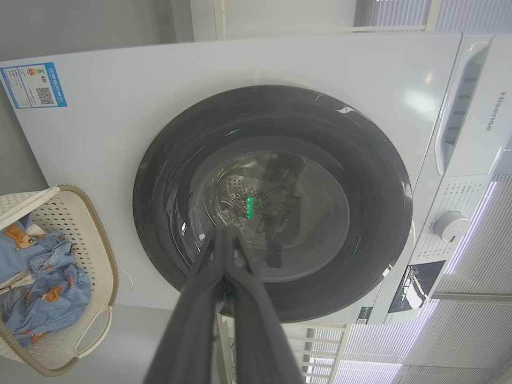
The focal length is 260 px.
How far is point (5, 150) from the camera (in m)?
0.449
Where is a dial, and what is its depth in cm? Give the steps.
Pixel: (448, 225)
Endpoints: (440, 238), (462, 214)
Size in the image = sqrt((462 - 440)^2 + (238 - 214)^2) = 33 px
Actual size ≈ 5.1 cm
Depth = focal length * actual size / size in the image = 260 * 5.1 / 33 = 40.2 cm
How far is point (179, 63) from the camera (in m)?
0.369
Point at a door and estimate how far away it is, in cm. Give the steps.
Pixel: (167, 177)
Endpoints: (142, 158), (404, 238)
Size in the image = sqrt((404 - 142)^2 + (238 - 158)^2) = 274 px
Actual size ≈ 44.0 cm
Depth = focal length * actual size / size in the image = 260 * 44.0 / 274 = 41.8 cm
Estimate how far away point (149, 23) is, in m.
0.749
